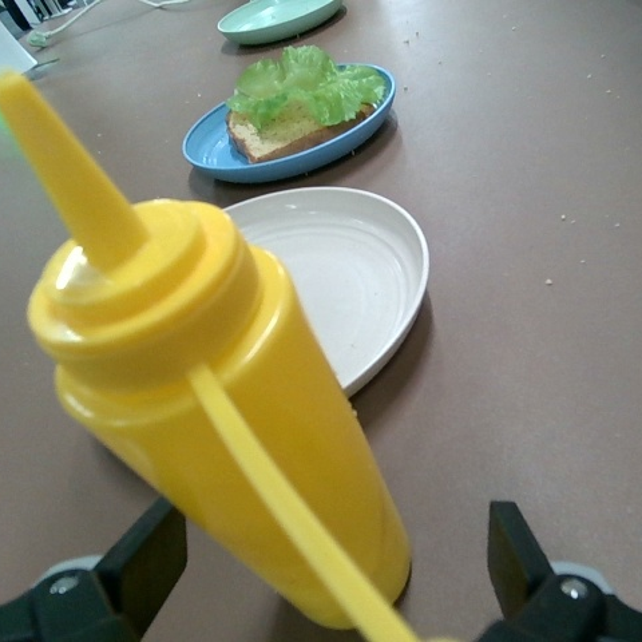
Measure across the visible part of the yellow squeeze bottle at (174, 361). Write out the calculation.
Actual span: about 4.3 cm
Endpoints: (104, 442), (269, 254)
Span in pixels = sqrt((269 - 104)^2 + (442 - 254)^2) = 250 px
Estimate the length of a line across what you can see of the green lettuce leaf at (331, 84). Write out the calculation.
Actual span: about 14.4 cm
Endpoints: (235, 90), (384, 81)
Span in pixels = sqrt((384 - 235)^2 + (90 - 81)^2) = 149 px
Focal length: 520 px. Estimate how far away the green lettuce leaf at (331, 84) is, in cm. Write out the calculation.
Distance = focal length * actual span / span in pixels = 520 * 14.4 / 149 = 50.3 cm
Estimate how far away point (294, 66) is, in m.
0.473
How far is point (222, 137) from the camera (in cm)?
50.5
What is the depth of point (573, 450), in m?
0.205
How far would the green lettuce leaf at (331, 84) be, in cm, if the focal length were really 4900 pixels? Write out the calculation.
Distance = focal length * actual span / span in pixels = 4900 * 14.4 / 149 = 473.6 cm
